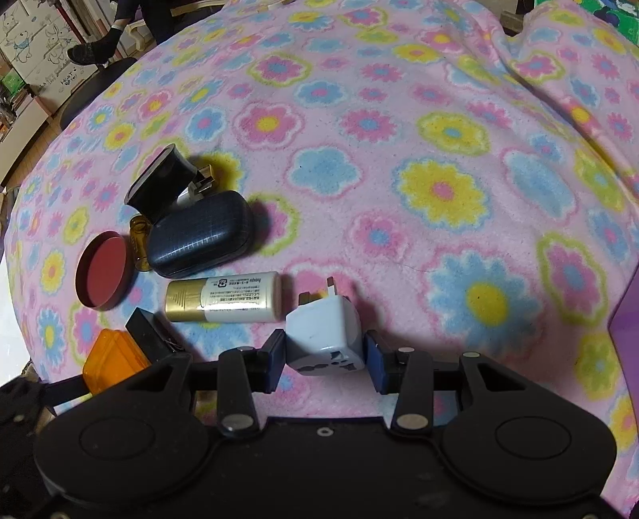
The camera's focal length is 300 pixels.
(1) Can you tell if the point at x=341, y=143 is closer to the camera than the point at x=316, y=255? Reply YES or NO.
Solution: NO
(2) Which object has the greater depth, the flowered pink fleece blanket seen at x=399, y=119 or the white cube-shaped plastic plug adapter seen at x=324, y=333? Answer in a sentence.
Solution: Of the flowered pink fleece blanket seen at x=399, y=119 and the white cube-shaped plastic plug adapter seen at x=324, y=333, the more remote from the camera is the flowered pink fleece blanket.
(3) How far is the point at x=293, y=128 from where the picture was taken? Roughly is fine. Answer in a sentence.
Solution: Seen from the camera, the point at x=293, y=128 lies at a depth of 10 inches.
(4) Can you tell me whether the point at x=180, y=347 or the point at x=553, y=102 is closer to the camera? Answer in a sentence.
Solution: Of the point at x=180, y=347 and the point at x=553, y=102, the shallower in depth is the point at x=180, y=347.
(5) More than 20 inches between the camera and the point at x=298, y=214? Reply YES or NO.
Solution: NO
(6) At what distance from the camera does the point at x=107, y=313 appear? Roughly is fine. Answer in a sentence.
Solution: In this image, the depth of the point at x=107, y=313 is roughly 8 inches.
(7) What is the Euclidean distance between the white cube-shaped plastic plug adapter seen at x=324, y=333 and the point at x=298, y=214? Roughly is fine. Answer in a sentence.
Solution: The distance of the white cube-shaped plastic plug adapter seen at x=324, y=333 from the point at x=298, y=214 is about 4 inches.
